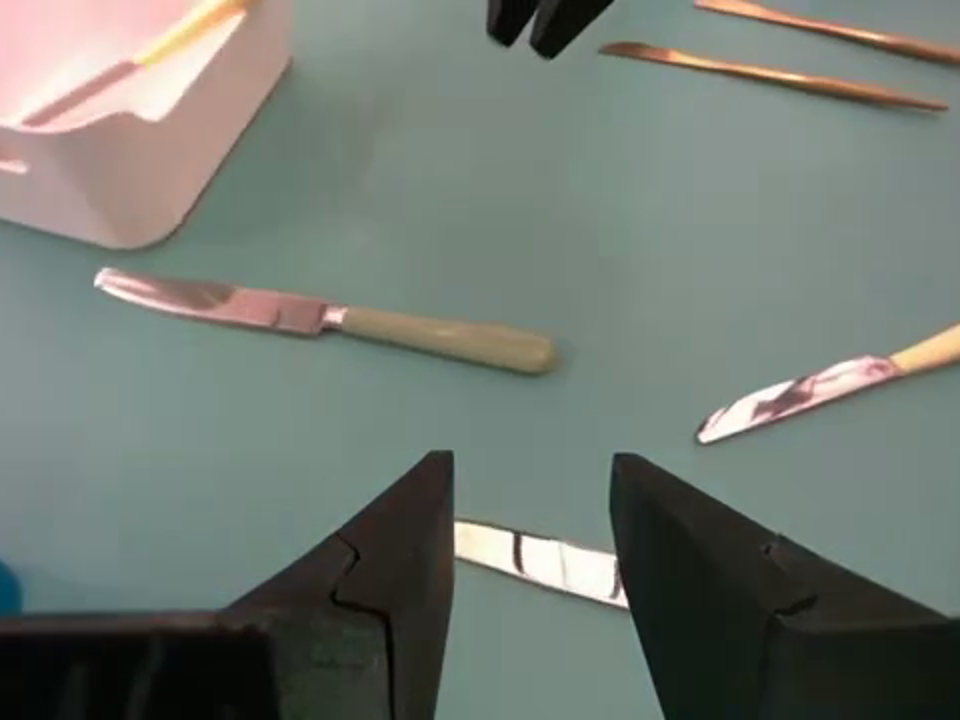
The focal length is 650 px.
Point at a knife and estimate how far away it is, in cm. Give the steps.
Location: (499, 347)
Edges: (94, 281), (556, 356)
Apparent size = sqrt((556 - 94)^2 + (356 - 281)^2) = 468 px
True size: about 21.8 cm
Depth = focal length * true size / apparent size = 650 * 21.8 / 468 = 30.3 cm
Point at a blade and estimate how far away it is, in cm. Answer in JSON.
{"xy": [851, 377], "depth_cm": 29.3}
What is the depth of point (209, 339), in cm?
29.0
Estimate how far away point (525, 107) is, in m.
0.379
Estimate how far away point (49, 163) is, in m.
0.257
